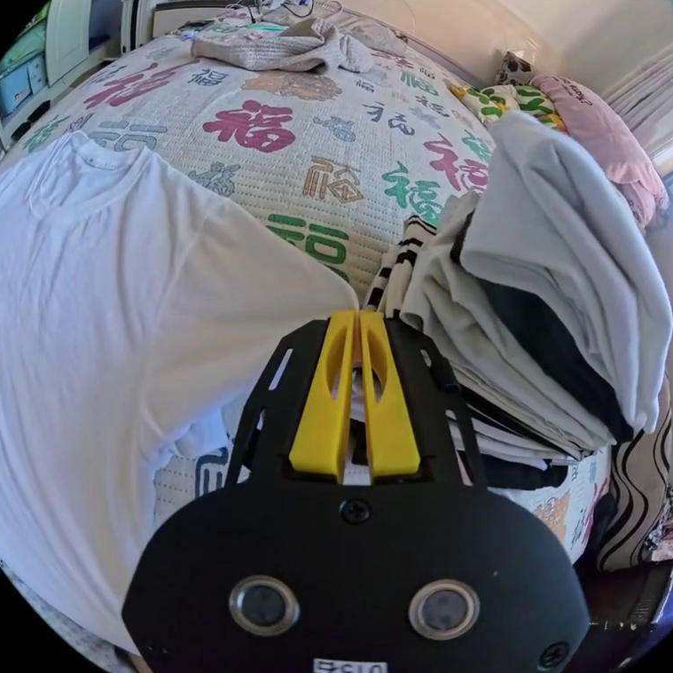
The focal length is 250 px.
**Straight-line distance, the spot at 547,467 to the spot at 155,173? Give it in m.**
0.538

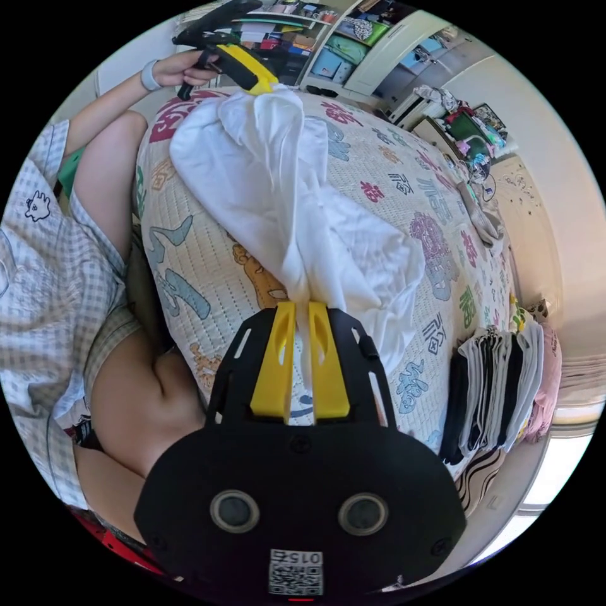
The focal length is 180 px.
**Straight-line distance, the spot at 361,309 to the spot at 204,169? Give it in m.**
0.261

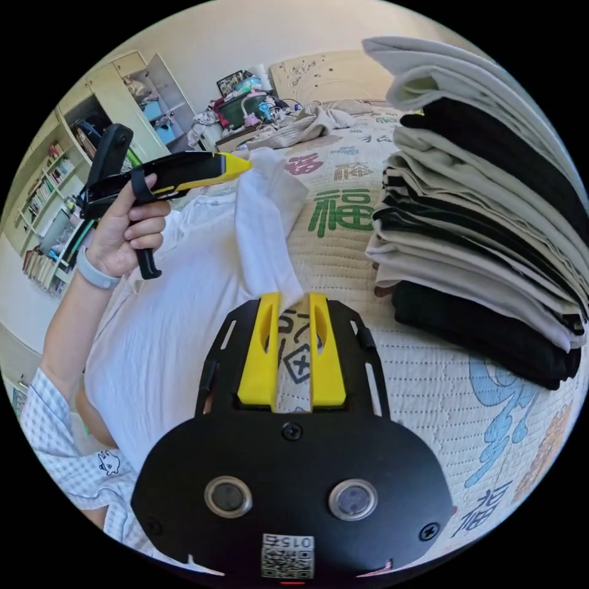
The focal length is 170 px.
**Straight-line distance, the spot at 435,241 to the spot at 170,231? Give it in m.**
0.504

